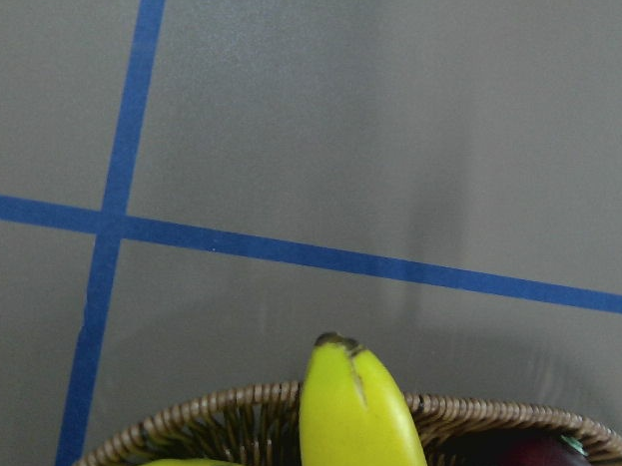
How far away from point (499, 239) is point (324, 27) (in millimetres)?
136

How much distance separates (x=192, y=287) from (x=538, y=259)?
17.5 cm

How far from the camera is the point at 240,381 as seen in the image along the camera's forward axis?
209 millimetres

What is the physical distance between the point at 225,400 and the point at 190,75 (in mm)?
137

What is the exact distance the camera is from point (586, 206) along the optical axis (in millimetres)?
245

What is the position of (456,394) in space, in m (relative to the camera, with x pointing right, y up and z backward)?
(0.073, -0.081, -0.230)

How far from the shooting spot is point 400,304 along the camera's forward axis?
224mm

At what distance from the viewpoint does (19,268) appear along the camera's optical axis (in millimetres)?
190

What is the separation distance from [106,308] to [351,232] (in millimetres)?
114

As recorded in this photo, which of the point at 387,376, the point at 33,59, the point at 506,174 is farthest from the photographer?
the point at 506,174

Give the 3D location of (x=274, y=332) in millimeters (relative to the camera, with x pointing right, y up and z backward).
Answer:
(-17, -46, -212)

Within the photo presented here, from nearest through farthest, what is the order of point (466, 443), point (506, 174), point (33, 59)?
point (33, 59), point (466, 443), point (506, 174)

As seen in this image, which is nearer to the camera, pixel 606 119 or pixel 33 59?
pixel 33 59

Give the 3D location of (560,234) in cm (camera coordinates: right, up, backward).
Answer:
(13.1, -0.1, -24.2)

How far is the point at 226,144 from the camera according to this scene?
0.677ft

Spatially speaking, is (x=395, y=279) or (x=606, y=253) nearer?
(x=395, y=279)

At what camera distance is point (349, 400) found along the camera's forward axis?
14.5 cm

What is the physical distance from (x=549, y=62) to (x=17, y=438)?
0.306m

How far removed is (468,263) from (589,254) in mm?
71

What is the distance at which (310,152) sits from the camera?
8.43 inches

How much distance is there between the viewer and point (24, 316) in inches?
7.51

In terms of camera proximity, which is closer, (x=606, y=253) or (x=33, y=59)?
(x=33, y=59)

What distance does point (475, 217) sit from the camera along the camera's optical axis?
9.13 inches
